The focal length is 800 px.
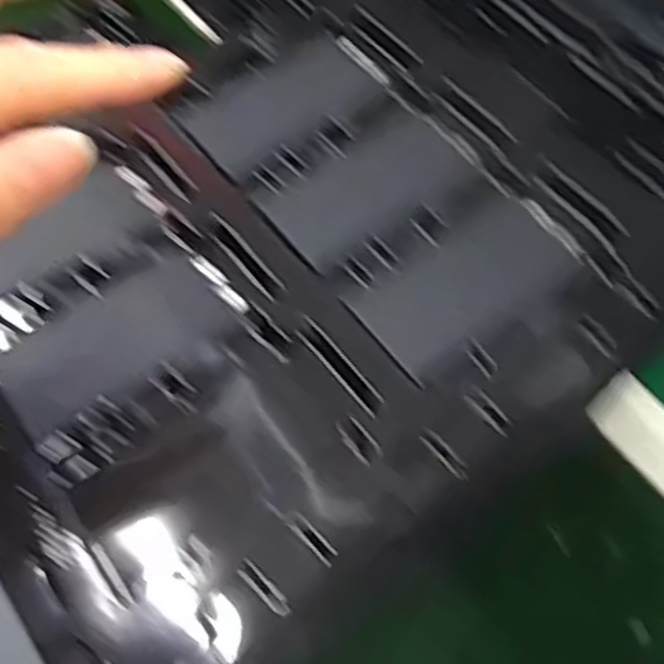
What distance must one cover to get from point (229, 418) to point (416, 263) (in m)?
0.093

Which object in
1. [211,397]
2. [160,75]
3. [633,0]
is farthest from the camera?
[633,0]

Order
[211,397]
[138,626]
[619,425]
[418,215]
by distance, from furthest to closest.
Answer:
[619,425], [418,215], [211,397], [138,626]

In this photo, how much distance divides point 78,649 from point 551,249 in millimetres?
217

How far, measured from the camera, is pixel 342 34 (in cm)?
37.0

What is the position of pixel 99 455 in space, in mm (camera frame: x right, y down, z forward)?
(-81, 43, 276)

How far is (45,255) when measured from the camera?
30.7 centimetres

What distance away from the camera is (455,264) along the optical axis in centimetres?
31.1

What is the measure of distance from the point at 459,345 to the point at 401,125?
110mm

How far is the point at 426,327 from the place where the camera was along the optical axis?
29.7cm

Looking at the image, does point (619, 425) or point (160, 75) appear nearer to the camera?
point (160, 75)

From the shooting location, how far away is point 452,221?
0.321 metres

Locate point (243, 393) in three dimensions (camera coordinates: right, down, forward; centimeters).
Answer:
(-3.2, 2.2, 29.1)

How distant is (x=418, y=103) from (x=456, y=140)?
2.6 cm

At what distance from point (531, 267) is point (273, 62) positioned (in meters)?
0.152

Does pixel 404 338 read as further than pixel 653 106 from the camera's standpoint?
No

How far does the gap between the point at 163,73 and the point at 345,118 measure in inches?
6.15

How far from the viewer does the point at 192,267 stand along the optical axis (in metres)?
0.306

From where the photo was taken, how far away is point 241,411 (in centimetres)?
29.1

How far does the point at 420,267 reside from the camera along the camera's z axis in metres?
0.311

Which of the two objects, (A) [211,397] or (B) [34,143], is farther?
(A) [211,397]

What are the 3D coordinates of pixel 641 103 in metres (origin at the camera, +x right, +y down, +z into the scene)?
(0.131, -0.097, 0.348)

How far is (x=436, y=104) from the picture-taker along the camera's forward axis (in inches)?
13.76
